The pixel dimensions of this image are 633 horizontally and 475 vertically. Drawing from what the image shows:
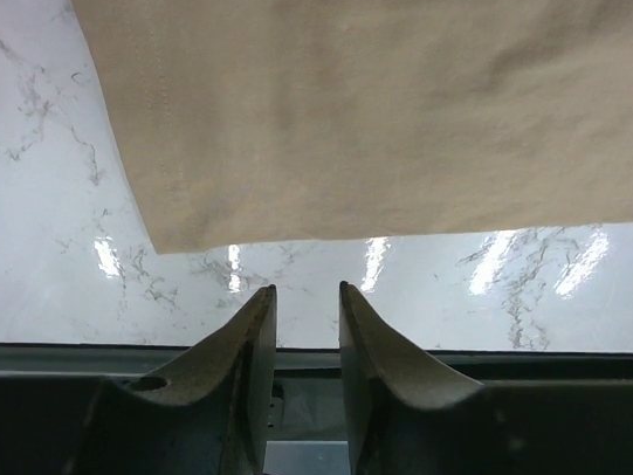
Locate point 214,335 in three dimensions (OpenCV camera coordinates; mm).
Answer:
(-22, 21, 101)

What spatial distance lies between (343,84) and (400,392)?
125 mm

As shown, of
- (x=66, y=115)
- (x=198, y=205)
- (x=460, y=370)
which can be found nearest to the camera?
(x=66, y=115)

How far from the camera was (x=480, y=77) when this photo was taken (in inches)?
6.48

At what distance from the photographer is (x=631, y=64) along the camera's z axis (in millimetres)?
162

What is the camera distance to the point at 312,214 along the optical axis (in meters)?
0.212

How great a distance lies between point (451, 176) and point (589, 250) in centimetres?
10.1

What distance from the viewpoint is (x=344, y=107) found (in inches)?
6.75

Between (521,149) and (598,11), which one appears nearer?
(598,11)

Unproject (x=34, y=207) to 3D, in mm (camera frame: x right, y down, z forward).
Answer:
(-128, -14, 205)

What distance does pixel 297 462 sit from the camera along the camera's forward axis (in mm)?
425

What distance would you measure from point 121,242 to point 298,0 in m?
0.144

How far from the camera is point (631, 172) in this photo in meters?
0.198

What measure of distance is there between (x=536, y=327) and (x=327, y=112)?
8.24 inches

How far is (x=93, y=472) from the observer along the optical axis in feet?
0.111

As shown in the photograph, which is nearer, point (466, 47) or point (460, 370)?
point (466, 47)

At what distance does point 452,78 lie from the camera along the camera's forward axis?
0.165m

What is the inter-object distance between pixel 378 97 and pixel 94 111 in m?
0.107

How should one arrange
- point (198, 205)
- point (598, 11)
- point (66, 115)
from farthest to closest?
1. point (198, 205)
2. point (66, 115)
3. point (598, 11)

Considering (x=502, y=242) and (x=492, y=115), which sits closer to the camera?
(x=492, y=115)

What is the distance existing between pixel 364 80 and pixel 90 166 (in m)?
0.118

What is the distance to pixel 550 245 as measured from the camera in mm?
235

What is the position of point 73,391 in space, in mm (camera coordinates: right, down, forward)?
(-18, 11, 33)
